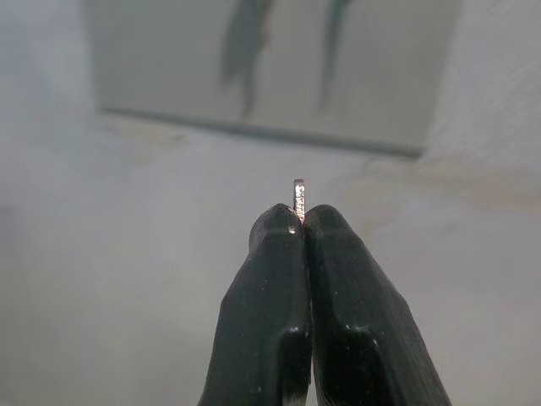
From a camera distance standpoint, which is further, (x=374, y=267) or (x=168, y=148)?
(x=168, y=148)

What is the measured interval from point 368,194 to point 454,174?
0.07m

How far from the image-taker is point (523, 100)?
24.2 centimetres

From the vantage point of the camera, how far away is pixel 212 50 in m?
0.31

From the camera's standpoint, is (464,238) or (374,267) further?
(464,238)

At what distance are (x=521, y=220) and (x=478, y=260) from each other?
0.159 feet

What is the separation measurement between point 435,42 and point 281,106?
5.08 inches

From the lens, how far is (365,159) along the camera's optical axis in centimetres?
30.0

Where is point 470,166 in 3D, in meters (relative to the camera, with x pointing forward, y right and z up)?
(0.272, 0.159, 0.028)

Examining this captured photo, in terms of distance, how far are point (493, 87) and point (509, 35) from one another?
34mm

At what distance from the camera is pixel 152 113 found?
0.37 m

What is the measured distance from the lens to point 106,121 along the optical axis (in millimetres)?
403

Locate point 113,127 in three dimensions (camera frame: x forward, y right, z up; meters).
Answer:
(0.402, -0.184, 0.086)

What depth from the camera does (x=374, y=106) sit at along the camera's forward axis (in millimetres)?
278

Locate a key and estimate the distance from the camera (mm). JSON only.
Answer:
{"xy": [299, 192], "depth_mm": 111}

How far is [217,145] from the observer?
35.5 cm

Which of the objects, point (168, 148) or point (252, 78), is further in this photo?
point (168, 148)

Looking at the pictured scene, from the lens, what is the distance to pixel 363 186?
0.31 m
